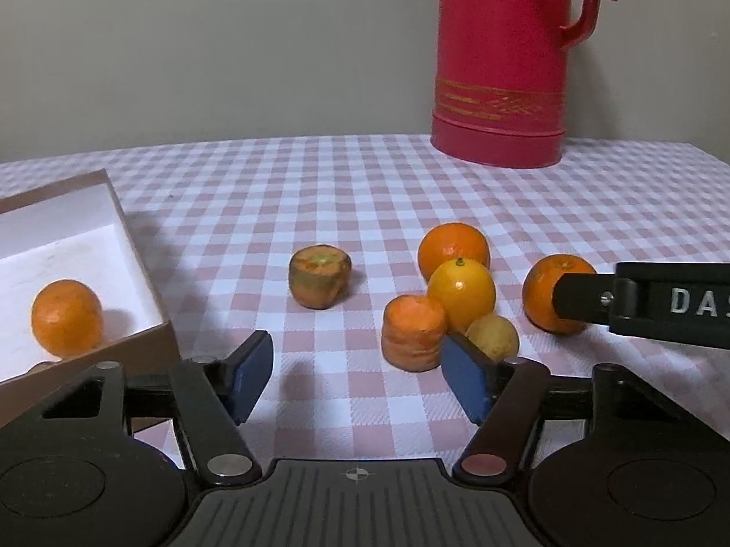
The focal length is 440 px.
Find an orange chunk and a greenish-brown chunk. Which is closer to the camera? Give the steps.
Orange chunk: pixel (414, 332), depth ≈ 17.4 cm
Greenish-brown chunk: pixel (320, 276), depth ≈ 21.2 cm
Comparison: 17.4 < 21.2
Answer: orange chunk
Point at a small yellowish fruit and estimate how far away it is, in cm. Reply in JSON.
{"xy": [494, 337], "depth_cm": 16.8}
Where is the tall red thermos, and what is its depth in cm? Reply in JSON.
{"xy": [509, 8], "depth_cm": 34.7}
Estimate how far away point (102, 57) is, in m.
0.47
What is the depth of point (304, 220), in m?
0.31
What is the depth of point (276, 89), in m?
0.51
